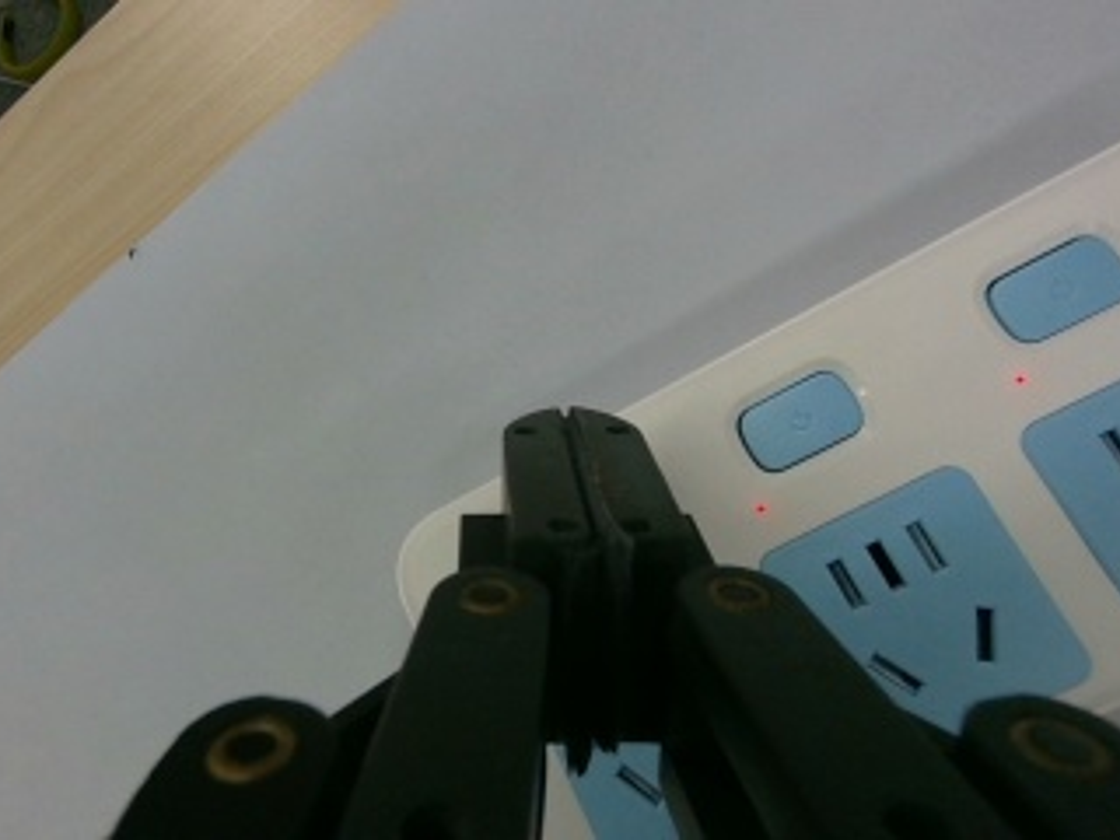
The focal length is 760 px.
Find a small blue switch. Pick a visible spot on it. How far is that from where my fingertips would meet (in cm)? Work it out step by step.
Where the fingertips would meet: pixel (568, 471), depth ≈ 11.4 cm
Small blue switch: pixel (1072, 281), depth ≈ 11.3 cm
Ahead = object depth - fingertip depth = 11.3 - 11.4 = -0.1 cm
Right of the fingertips ≈ 7.5 cm
Down from the fingertips ≈ -2.8 cm
Total distance = √(ahead² + right² + down²) = √((-0.1)² + 7.5² + (-2.8)²) = 8.0 cm
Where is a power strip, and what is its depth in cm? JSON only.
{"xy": [960, 453], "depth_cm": 11.3}
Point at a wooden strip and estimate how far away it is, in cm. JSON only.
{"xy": [187, 71], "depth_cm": 24.0}
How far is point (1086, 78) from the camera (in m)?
0.144
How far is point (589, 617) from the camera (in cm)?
8.0
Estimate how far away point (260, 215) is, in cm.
19.5
